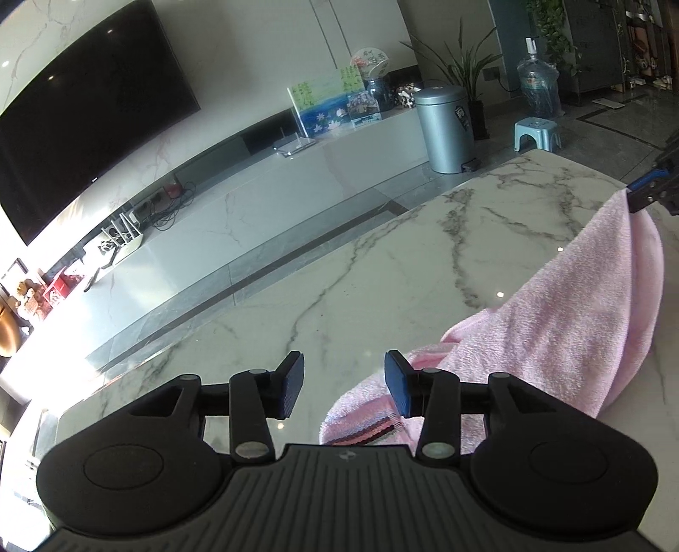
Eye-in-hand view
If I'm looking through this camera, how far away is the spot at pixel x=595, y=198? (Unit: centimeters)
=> Roughly 34.7 cm
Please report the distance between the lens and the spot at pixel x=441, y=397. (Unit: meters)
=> Roughly 0.081 m
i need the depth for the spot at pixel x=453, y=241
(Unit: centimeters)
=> Roughly 37.9 cm
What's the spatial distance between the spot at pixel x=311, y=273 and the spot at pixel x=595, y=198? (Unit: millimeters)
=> Roughly 442 mm
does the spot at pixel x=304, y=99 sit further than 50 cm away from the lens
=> Yes
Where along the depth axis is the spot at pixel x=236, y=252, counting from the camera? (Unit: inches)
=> Roughly 52.8 in
